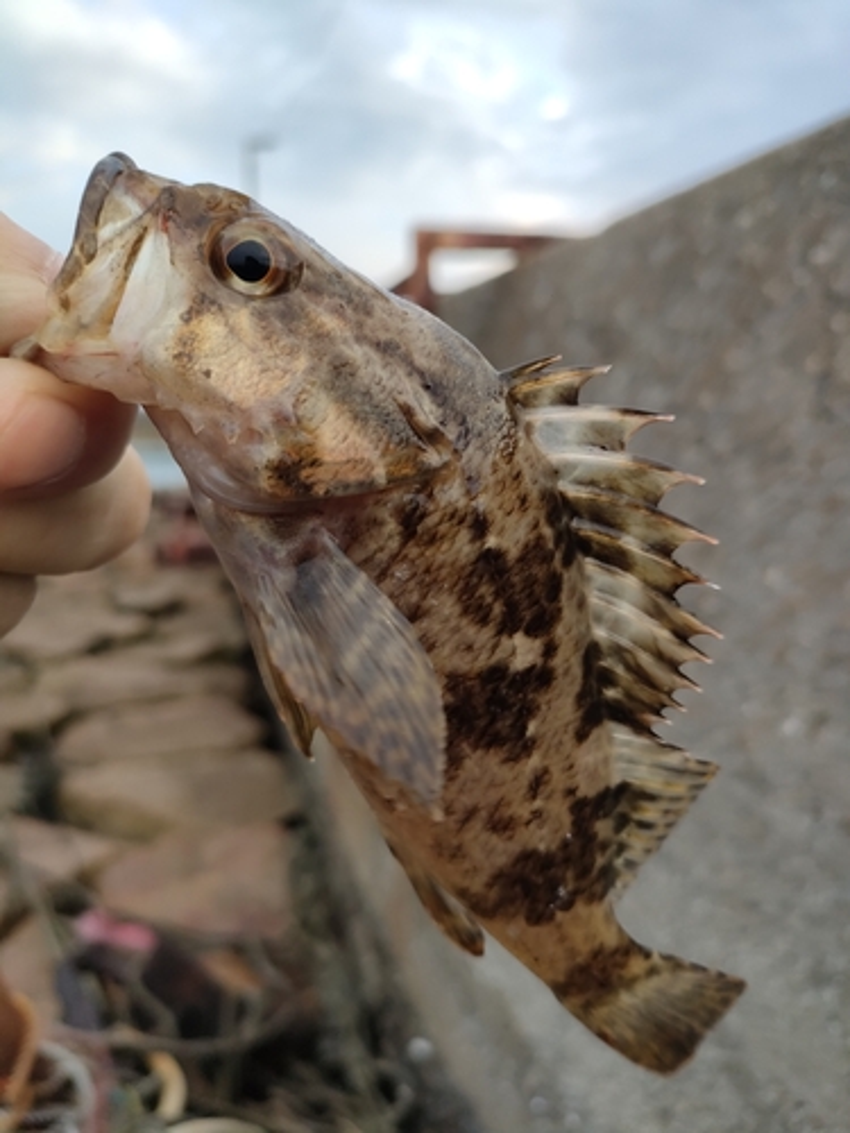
Depth of the rock at (175, 791) from the viewer?
Answer: about 198.3 cm
From this vantage point, how far off is the surface at (347, 476)?
Answer: about 57.8 cm
Let me know the depth of the surface at (7, 590).
Answer: about 69.7 cm
Find the distance between the surface at (347, 476) and the rock at (175, 791).
Answer: about 149.9 cm
What's the distance from my viewpoint to the surface at (490, 812)?
Answer: about 64.6 cm
What's the z-distance of the surface at (128, 488) from the camera?
Answer: about 73.8 cm
